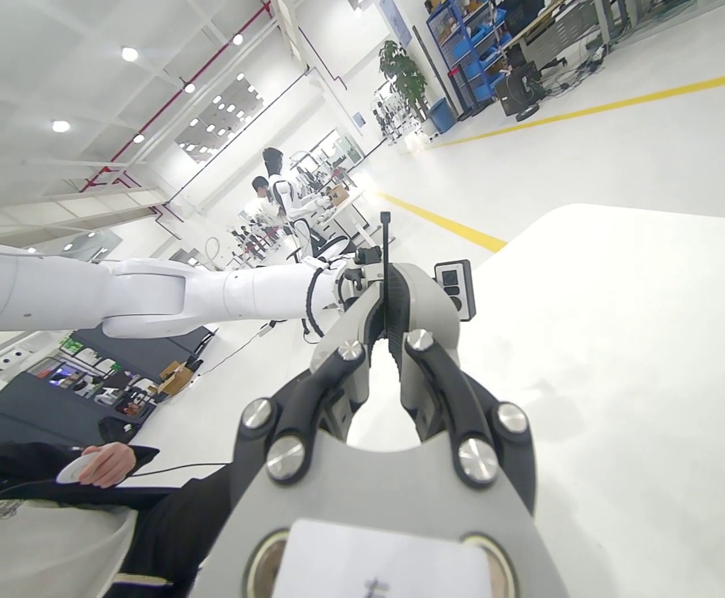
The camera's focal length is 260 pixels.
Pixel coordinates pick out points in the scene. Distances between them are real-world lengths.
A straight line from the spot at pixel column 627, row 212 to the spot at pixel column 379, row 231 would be 3.09 metres long.
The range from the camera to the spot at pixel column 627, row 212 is 0.41 metres.
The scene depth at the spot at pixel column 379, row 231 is 3.42 metres.
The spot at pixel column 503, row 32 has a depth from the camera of 3.61 metres.
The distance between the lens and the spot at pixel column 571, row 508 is 0.22 metres.
